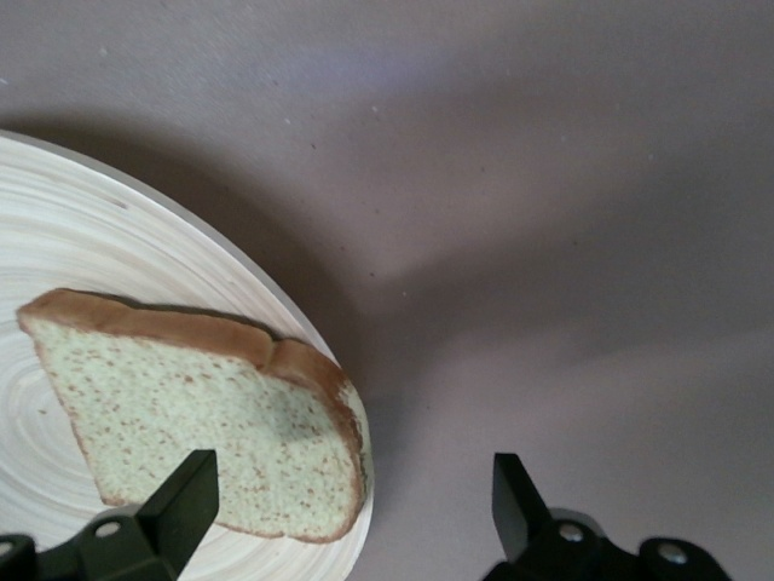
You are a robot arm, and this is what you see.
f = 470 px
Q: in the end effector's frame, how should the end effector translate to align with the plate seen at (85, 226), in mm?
left: 101 millimetres and up: 83 millimetres
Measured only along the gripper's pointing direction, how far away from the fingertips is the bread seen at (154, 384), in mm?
23 millimetres
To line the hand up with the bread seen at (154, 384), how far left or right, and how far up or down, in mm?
left: 82 millimetres and up: 21 millimetres
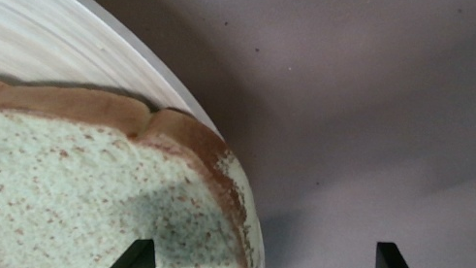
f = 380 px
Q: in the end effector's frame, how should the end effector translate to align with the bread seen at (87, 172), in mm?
left: 65 millimetres and up: 41 millimetres
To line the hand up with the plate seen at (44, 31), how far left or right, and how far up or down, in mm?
left: 77 millimetres and up: 92 millimetres
